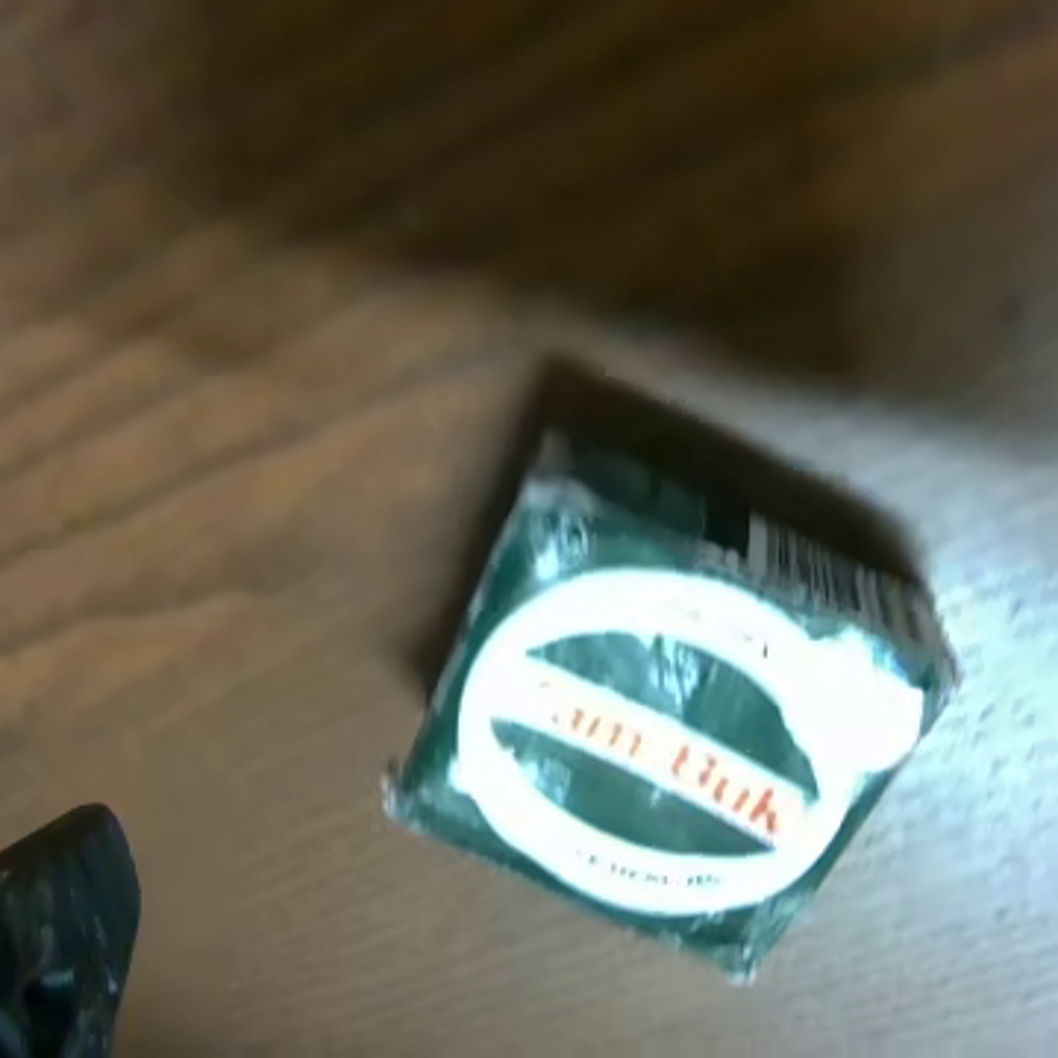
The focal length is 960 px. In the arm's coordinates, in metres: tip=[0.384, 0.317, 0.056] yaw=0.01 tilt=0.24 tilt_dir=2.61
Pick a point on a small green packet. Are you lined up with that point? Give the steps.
Small green packet: pixel (665, 721)
Spot straight below the gripper: (652, 704)
Error right in the image ≈ 0.002 m
Error up in the image ≈ -0.003 m
Image right, in the arm's axes = (cos(yaw), sin(yaw)) = (cos(0.01), sin(0.01)) = (1.000, 0.010)
Image up, in the arm's axes = (-sin(yaw), cos(yaw)) = (-0.010, 1.000)
Move = error right * image right + error up * image up = 0.002 * (1.000, 0.010) + (-0.003) * (-0.010, 1.000) = (0.002, -0.003) m
New position = tip + move = (0.384, 0.317) + (0.002, -0.003) = (0.386, 0.314) m
Length of the move = sqrt(0.002^2 + (-0.003)^2) = 0.004 m
Lined up (within 0.02 m)? 0.004 < 0.02, so yes
